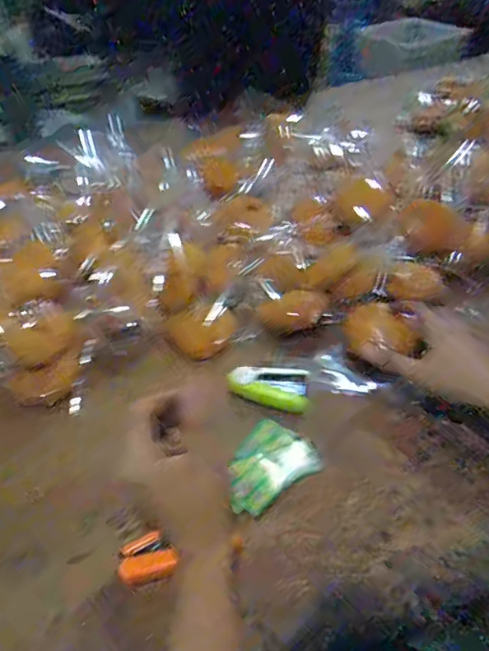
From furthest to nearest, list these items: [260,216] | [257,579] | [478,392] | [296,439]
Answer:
[260,216] → [296,439] → [478,392] → [257,579]

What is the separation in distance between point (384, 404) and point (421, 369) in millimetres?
54

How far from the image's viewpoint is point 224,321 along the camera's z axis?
0.616 metres

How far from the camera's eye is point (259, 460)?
0.496 m

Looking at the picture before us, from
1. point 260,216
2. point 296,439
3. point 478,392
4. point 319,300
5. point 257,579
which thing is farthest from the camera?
point 260,216

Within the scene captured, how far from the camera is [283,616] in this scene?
0.388m

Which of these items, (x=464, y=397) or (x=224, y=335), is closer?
(x=464, y=397)

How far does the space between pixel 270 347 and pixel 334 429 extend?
0.411ft

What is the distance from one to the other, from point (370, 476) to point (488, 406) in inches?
4.98

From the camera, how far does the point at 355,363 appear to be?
1.839 ft

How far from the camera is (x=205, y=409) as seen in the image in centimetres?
56.3

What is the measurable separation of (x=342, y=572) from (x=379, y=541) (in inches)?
1.66

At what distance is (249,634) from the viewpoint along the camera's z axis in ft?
1.228

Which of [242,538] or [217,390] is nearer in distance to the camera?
[242,538]

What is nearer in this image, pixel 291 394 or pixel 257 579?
pixel 257 579

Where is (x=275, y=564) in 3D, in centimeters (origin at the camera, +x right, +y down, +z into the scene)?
(2.6, 20.1, 41.7)

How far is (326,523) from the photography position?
45.1 cm

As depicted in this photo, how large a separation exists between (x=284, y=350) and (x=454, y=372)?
0.192 m

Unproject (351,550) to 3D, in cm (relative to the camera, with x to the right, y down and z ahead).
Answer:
(9.2, 19.2, 42.5)

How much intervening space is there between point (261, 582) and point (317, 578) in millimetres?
47

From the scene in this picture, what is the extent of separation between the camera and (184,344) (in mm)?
608

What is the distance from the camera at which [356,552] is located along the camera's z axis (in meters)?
0.422

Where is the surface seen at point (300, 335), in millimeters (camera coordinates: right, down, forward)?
(67, 12, 601)
